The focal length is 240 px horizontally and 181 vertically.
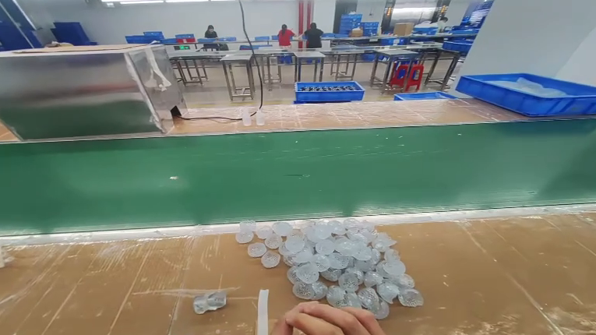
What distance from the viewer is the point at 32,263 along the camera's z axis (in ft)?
1.53

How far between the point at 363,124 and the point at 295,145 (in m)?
0.37

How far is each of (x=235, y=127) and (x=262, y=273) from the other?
33.11 inches

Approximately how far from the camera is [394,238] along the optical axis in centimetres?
52.3

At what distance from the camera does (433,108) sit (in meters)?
1.31

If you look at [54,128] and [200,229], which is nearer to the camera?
[200,229]

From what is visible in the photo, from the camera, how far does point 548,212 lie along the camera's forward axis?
24.39 inches

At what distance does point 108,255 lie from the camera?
0.48 m

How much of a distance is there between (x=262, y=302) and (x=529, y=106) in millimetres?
1547

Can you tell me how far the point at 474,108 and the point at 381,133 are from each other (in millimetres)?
699

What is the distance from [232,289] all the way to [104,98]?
3.472 ft

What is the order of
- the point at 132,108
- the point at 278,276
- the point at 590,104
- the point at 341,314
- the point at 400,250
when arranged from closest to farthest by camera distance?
the point at 341,314
the point at 278,276
the point at 400,250
the point at 132,108
the point at 590,104

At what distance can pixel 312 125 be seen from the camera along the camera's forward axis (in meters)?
1.07

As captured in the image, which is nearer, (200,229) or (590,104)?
(200,229)

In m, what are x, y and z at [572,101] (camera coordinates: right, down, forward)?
(1.227, -0.392, 1.156)

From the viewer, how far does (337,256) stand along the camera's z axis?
44.4 cm

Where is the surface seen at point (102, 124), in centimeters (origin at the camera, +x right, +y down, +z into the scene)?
(-86.9, -25.2, 104.5)

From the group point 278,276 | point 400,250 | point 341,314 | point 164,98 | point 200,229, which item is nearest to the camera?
point 341,314

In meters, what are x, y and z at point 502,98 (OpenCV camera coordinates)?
(1.030, -0.465, 1.289)

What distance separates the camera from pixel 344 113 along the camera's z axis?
120.3 centimetres

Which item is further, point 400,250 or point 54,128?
point 54,128

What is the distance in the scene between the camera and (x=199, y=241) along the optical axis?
51.2 centimetres

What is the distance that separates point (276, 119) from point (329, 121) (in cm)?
24.0
